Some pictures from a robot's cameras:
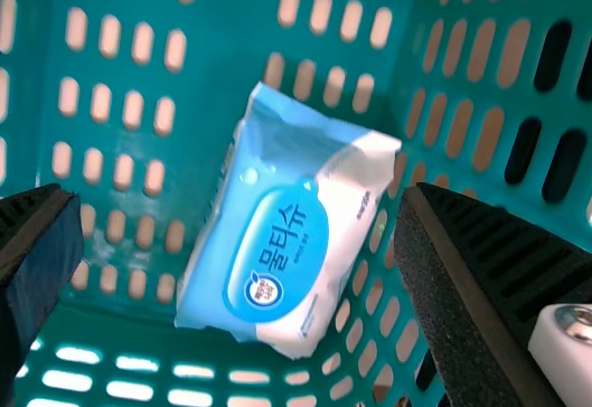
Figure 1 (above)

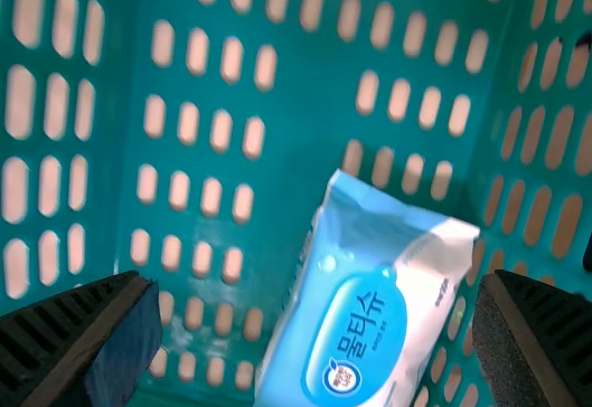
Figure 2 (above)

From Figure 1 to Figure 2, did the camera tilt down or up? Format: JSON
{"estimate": "up"}
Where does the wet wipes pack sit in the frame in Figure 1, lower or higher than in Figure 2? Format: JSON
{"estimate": "higher"}
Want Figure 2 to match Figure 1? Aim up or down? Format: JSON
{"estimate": "down"}
